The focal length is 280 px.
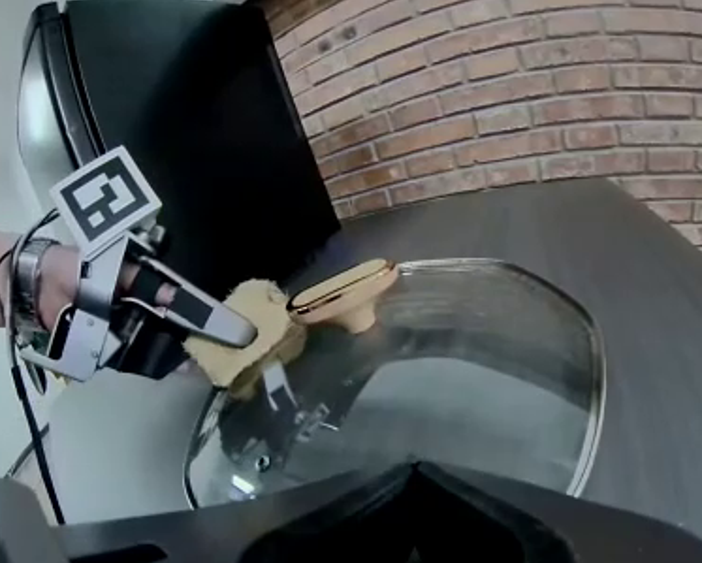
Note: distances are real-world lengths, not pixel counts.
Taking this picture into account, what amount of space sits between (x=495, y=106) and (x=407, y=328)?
565 mm

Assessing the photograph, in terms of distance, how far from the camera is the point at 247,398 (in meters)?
0.236

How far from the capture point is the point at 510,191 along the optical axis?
0.530 metres

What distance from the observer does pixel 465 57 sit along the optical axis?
1.638ft

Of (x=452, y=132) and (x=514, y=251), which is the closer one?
(x=514, y=251)

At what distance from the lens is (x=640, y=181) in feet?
1.333

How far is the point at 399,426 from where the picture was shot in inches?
5.71

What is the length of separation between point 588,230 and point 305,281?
399 millimetres

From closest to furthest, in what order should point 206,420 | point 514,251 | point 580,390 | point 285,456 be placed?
point 580,390, point 285,456, point 206,420, point 514,251

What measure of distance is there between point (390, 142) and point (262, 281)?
55.2 cm

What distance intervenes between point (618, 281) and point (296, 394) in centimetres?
27.6

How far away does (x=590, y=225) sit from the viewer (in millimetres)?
277

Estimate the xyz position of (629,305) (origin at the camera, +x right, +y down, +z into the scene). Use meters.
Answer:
(0.197, 0.011, 0.143)

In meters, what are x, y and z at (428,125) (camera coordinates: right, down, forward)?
(0.161, -0.364, 0.608)

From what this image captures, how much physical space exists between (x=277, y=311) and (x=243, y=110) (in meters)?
0.361

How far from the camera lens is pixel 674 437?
0.063 metres

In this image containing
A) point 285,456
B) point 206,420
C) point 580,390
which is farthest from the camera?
point 206,420

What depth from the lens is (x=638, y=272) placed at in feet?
0.551

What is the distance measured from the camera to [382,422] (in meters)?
0.150

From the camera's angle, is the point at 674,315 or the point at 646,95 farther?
the point at 646,95

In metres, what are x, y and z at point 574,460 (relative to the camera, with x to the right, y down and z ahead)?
(0.096, 0.079, 0.085)

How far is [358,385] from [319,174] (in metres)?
0.474

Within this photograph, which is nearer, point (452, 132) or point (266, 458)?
point (266, 458)
